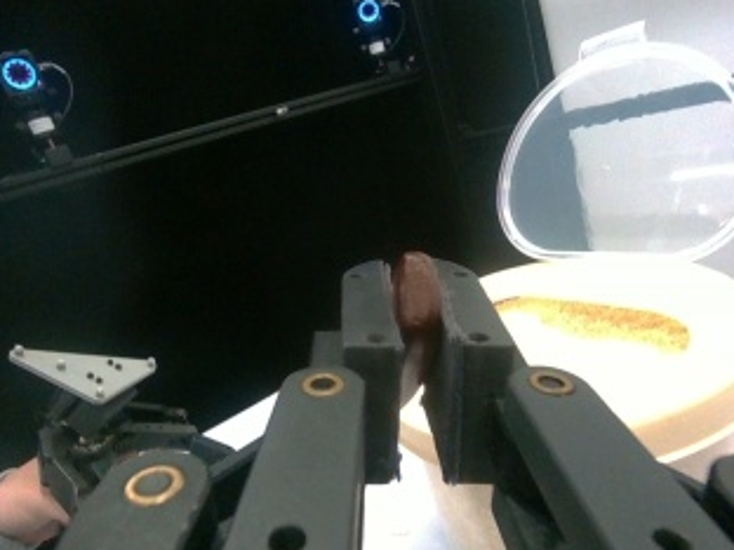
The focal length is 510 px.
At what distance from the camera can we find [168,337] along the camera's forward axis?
1.230 metres

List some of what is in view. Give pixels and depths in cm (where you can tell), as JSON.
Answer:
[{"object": "container", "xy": [674, 370], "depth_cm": 21.7}, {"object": "spoon handle", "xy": [417, 299]}]

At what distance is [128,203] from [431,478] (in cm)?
108.2

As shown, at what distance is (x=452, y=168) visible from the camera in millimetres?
1613

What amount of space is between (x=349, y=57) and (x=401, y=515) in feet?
4.384

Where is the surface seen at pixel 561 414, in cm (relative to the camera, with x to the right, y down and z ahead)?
(2.4, 1.8, 6.5)

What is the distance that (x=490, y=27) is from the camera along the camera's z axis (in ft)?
4.871

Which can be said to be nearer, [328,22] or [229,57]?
[229,57]

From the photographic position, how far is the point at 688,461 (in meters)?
0.209

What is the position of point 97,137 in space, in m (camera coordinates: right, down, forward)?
(-0.587, -0.300, 1.099)

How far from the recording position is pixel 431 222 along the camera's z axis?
164.7 centimetres

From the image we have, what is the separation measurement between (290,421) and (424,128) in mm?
1627

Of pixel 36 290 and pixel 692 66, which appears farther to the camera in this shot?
pixel 36 290

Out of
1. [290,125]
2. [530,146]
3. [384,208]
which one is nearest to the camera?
[530,146]

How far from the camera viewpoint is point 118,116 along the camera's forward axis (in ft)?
3.671

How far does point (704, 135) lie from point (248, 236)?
1.161 m

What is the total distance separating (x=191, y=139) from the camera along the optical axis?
119.7 cm

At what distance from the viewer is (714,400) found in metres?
0.200
